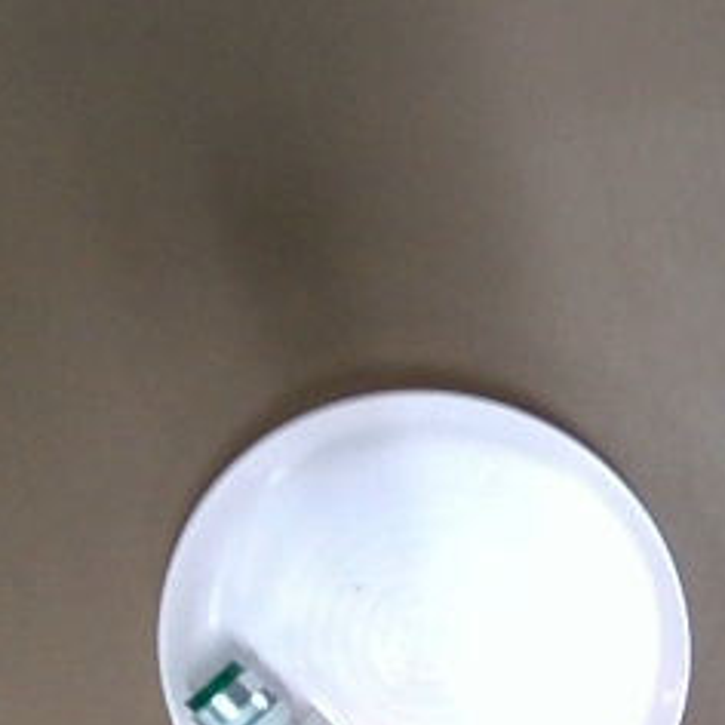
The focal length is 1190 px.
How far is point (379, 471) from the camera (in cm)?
41.0
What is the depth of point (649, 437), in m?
0.410
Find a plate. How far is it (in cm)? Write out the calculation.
Pixel: (431, 566)
Edge pixels: (164, 601), (691, 648)
Size in the image = √((691 − 164)² + (648 − 601)²) = 529 px
Real size ≈ 18.3 cm
Distance from the camera = focal length × real size ÷ size in the image = 1190 × 18.3 ÷ 529 = 41.2 cm
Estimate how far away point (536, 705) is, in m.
0.423
